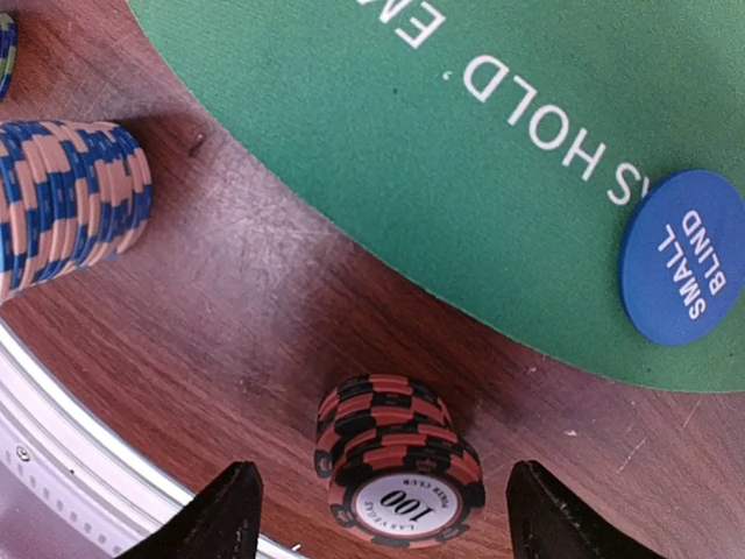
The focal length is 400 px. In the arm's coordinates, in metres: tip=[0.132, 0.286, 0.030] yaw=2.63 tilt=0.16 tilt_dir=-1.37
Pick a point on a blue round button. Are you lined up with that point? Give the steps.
Blue round button: at (681, 268)
Spot straight below the gripper: (384, 488)
Error right in the image ≈ 0.077 m
Error up in the image ≈ 0.056 m
Image right, in the arm's axes = (cos(yaw), sin(yaw)) = (cos(2.63), sin(2.63)) = (-0.872, 0.490)
Image up, in the arm's axes = (-sin(yaw), cos(yaw)) = (-0.490, -0.872)
Move = error right × image right + error up × image up = 0.077 × (-0.872, 0.490) + 0.056 × (-0.490, -0.872) = (-0.095, -0.011) m
Goal = tip + move = (0.132, 0.286) + (-0.095, -0.011) = (0.037, 0.275) m
Length of the move = √((-0.095)² + (-0.011)²) = 0.096 m
Lined up (within 0.02 m)? 0.096 ≥ 0.02, so no
